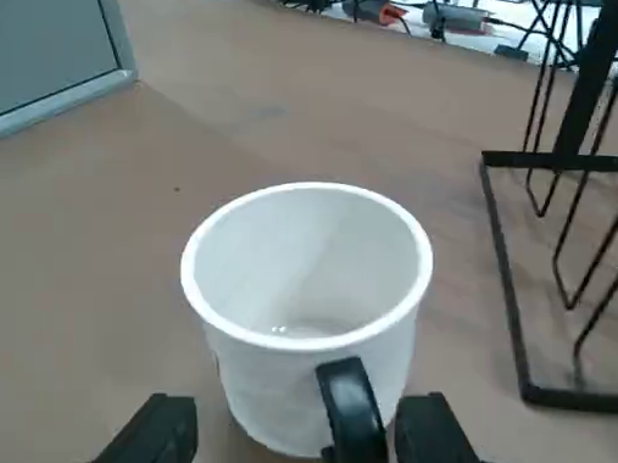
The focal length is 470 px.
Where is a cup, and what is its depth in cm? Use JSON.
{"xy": [307, 306], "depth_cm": 24.5}
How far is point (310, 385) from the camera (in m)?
0.157
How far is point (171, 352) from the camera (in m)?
0.251
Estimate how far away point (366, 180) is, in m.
0.375
